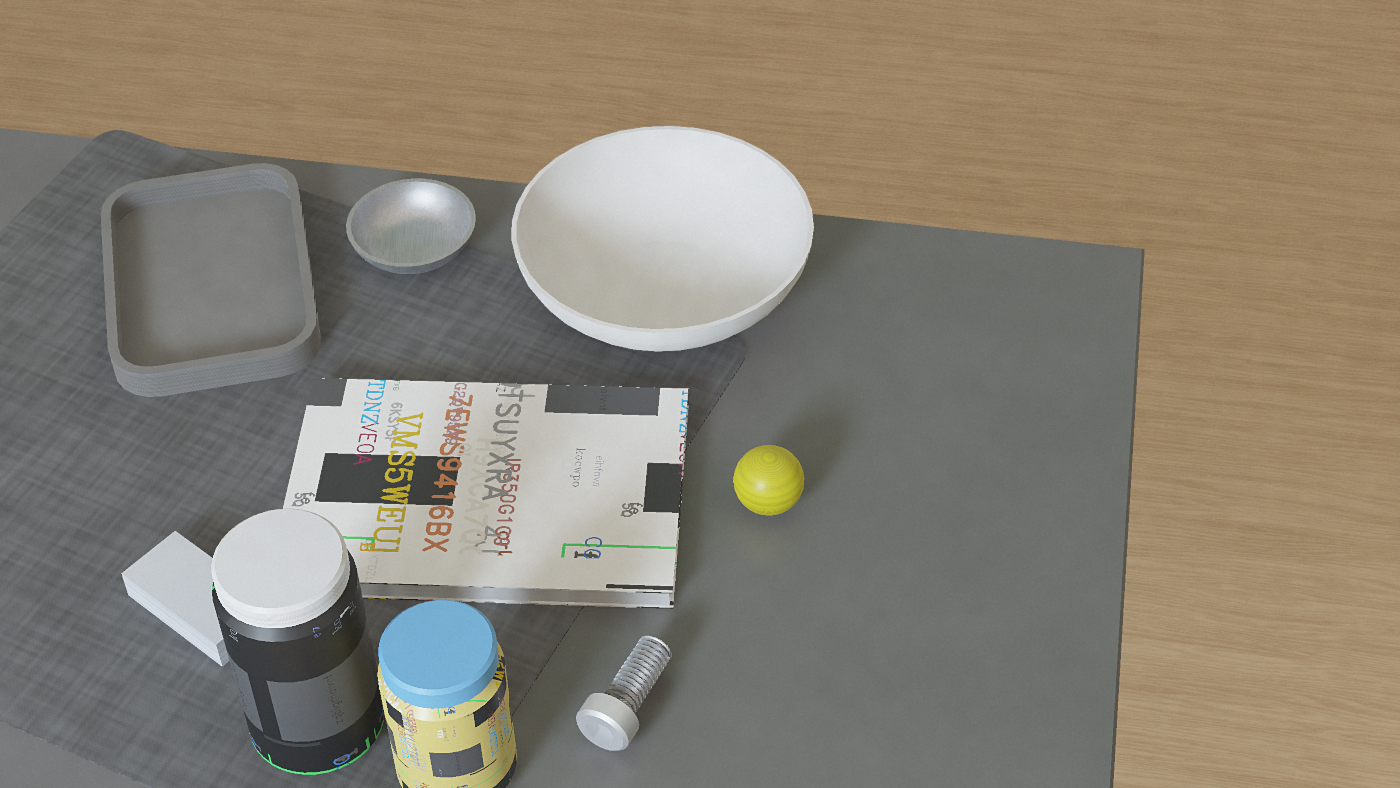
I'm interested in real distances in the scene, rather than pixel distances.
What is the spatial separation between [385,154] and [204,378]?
114.9cm

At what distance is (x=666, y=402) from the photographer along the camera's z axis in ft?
4.37

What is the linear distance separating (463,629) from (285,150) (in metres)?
1.47

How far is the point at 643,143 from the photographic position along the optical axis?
1.45m

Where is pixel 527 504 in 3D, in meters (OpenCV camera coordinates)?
(-0.097, 0.062, 1.282)

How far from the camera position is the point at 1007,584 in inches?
49.53

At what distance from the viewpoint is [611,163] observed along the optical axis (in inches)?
56.95

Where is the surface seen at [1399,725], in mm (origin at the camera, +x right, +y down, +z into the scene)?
(599, 284, 1955)

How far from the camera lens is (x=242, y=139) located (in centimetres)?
250.0

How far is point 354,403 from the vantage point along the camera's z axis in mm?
1336

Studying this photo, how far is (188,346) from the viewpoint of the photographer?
1.39m

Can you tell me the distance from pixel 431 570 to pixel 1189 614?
987mm

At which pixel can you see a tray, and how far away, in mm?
(208,280), 1425 mm

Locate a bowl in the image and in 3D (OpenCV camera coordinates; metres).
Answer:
(662, 236), at (-0.024, -0.100, 1.444)

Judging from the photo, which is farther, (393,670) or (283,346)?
(283,346)

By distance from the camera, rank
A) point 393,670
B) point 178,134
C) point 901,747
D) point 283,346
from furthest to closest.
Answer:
point 178,134 → point 283,346 → point 901,747 → point 393,670

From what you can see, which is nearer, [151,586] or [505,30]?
[151,586]

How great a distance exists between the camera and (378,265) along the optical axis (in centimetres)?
140.8

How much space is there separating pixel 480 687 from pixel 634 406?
27.9 cm
